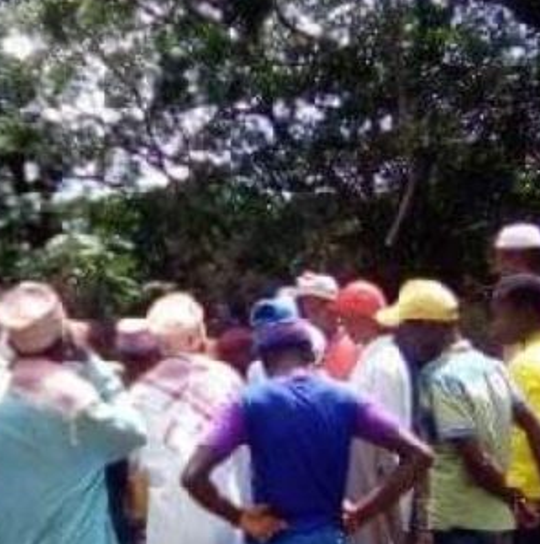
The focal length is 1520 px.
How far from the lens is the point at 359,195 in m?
14.5

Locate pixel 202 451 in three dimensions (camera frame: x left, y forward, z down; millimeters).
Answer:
(214, 4797, 566)

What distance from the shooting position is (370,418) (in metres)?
4.79

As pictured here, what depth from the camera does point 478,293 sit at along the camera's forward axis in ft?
48.4

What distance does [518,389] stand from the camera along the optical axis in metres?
5.69

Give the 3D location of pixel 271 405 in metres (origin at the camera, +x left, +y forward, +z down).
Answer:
(-0.01, 4.77, 0.42)

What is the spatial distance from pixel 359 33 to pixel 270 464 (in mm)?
10066

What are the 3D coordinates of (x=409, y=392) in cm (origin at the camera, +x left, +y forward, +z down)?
(-51, 569, 45)

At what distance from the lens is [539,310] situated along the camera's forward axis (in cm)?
586

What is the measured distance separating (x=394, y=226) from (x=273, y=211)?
5.60ft

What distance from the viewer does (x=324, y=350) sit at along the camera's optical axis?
609 centimetres

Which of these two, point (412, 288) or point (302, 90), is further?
point (302, 90)

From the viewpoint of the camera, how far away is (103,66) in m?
15.8

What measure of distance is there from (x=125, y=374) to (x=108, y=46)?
10.1 m

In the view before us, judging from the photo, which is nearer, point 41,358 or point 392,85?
point 41,358

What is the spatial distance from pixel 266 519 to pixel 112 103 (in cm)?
1132

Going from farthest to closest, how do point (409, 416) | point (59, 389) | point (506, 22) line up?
1. point (506, 22)
2. point (409, 416)
3. point (59, 389)

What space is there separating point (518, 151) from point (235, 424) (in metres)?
9.66

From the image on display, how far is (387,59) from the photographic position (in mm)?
14013

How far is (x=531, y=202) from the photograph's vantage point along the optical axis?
14.1 metres

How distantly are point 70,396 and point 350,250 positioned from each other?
32.7 feet

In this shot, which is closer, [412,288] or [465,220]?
[412,288]

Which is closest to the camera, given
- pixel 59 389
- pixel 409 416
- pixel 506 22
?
pixel 59 389
